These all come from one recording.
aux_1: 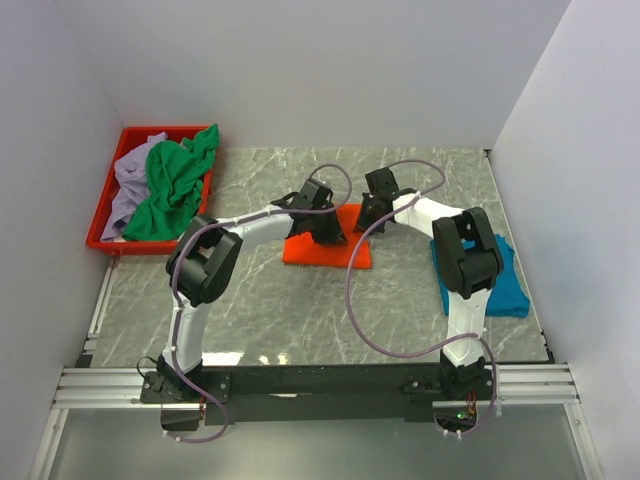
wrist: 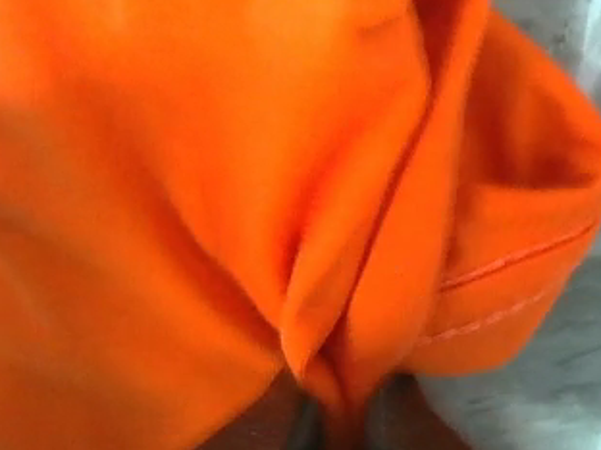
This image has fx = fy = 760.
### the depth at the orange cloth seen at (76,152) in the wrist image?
5.8 in

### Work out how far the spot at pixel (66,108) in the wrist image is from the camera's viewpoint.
5.7 in

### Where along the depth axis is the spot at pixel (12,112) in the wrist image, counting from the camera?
5.8 in

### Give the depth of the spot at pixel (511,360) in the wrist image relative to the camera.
5.5 in

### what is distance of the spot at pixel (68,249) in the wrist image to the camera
6.2 in

